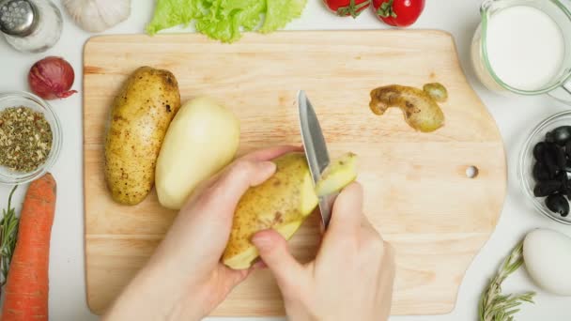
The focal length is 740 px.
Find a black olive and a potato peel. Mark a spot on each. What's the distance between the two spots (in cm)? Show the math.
Black olive: at (551, 159), depth ≈ 54.4 cm
Potato peel: at (410, 105), depth ≈ 55.1 cm
Difference in the image plane ≈ 11.0 cm
Depth difference = 55.1 − 54.4 = 0.7 cm
Distance = √(difference in the image plane² + depth difference²) = √(11.0² + 0.7²) = 11.0 cm
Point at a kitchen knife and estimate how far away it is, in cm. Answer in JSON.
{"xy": [315, 152], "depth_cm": 48.9}
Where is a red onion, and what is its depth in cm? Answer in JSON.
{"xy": [52, 78], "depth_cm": 54.4}
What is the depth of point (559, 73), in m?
0.534
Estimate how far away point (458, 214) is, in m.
0.559
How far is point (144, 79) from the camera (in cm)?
52.1
